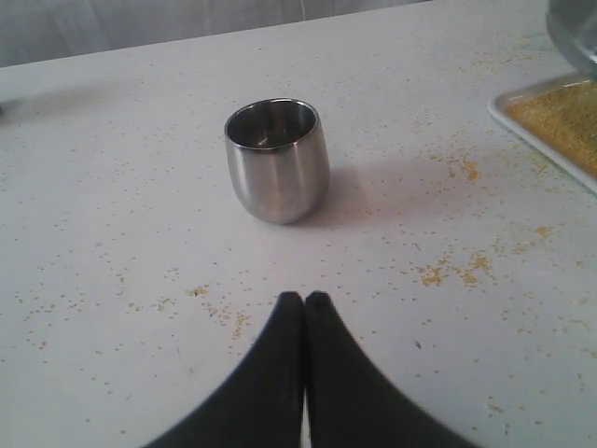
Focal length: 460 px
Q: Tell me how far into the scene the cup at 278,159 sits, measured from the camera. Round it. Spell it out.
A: thirty centimetres
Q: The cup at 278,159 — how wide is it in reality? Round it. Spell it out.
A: seven centimetres
